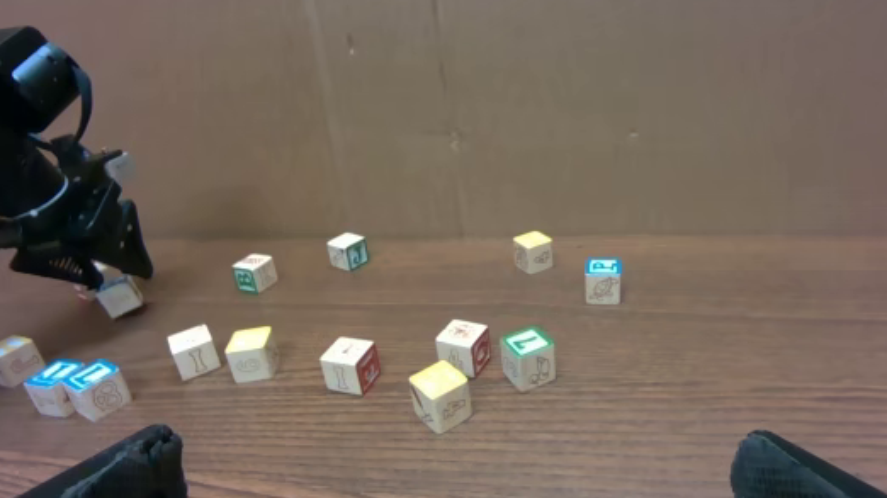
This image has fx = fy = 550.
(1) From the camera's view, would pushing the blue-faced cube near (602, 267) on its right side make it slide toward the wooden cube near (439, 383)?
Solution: yes
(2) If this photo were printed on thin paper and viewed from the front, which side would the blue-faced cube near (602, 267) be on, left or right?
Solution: right
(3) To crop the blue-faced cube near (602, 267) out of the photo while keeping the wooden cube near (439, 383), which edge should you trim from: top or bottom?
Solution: top
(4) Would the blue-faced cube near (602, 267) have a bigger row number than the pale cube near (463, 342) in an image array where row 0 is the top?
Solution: no
